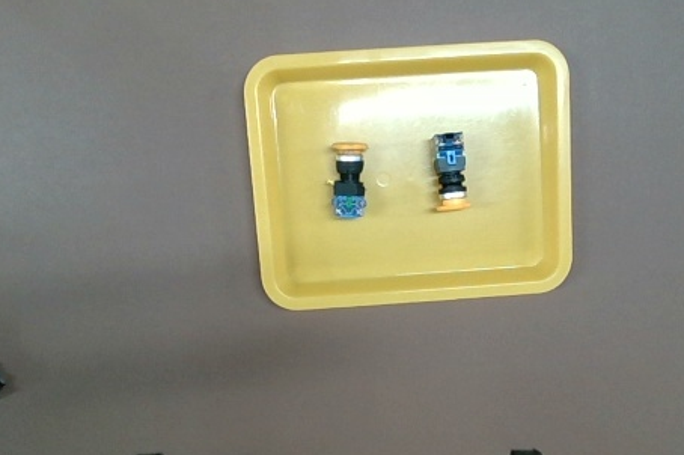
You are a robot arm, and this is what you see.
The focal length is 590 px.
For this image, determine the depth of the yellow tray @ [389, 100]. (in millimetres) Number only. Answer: 622
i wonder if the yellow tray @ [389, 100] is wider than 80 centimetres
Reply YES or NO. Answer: NO.
